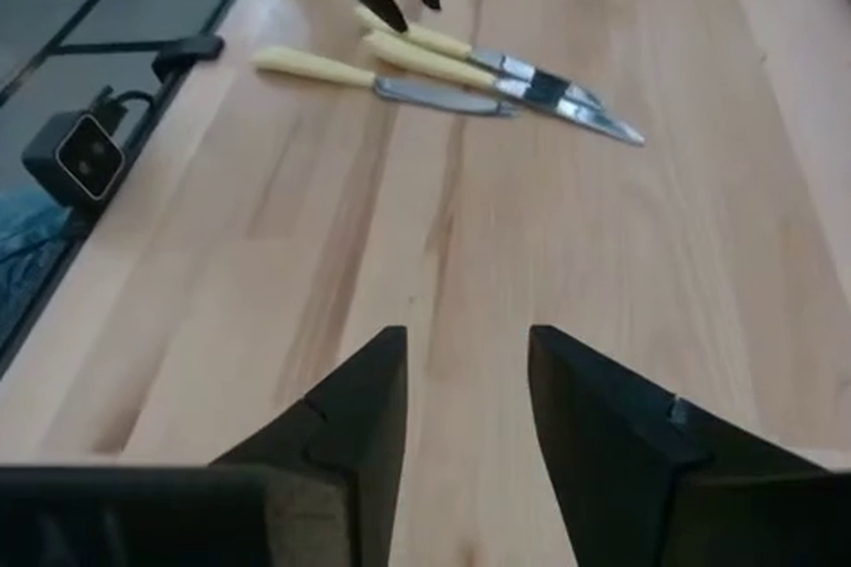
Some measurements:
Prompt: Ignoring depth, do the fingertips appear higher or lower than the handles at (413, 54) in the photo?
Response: Lower.

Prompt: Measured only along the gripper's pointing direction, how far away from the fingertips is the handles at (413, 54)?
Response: Around 34.0 cm.

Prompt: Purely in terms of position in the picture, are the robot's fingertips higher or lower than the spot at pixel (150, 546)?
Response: Higher.

